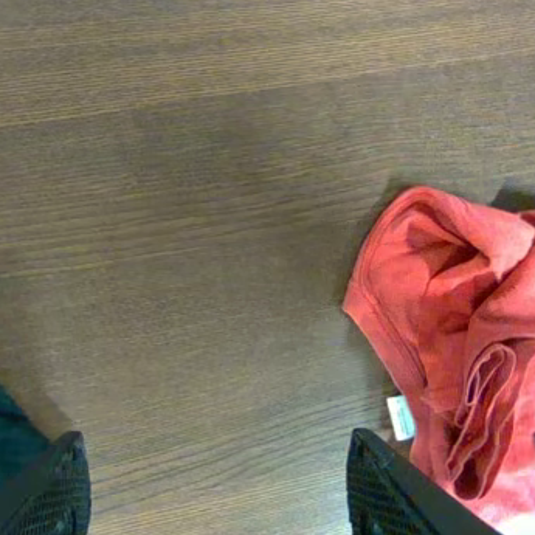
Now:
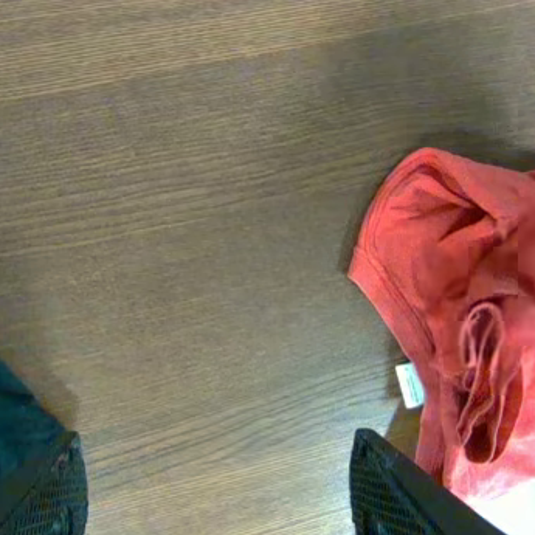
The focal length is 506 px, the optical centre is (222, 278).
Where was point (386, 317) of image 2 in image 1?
[379, 349]
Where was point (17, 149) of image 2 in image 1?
[22, 173]
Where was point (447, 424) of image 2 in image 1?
[436, 458]
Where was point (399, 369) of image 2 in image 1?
[390, 402]
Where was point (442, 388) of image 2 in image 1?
[433, 422]
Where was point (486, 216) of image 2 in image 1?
[478, 254]
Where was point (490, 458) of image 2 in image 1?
[479, 494]
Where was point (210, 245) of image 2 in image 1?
[207, 273]
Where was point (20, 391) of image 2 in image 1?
[14, 412]
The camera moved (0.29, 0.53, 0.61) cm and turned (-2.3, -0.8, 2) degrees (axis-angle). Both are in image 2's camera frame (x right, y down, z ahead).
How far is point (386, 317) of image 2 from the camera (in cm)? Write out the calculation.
In image 1: (379, 349)
Lens distortion: small
Without the rotation = (379, 349) rotated by (2.3, 0.8, -2) degrees = (388, 323)
Parallax in y = 323 - 317 = 6 px, too small to triangulate
Estimated depth ≈ 37.0 cm
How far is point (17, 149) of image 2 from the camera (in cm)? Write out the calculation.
In image 1: (22, 173)
Lens distortion: small
Without the rotation = (22, 173) rotated by (2.3, 0.8, -2) degrees = (24, 159)
Parallax in y = 159 - 149 = 10 px
Pixels from centre = 159 - 278 = -119 px
Depth = (focal length · move down - pixels from centre · move ahead) / parallax = (506 · 0.53 - (-119) · 0.61) / 10 = (268.18 - (-72.59)) / 10 = 340.77 / 10 = 34.1 cm
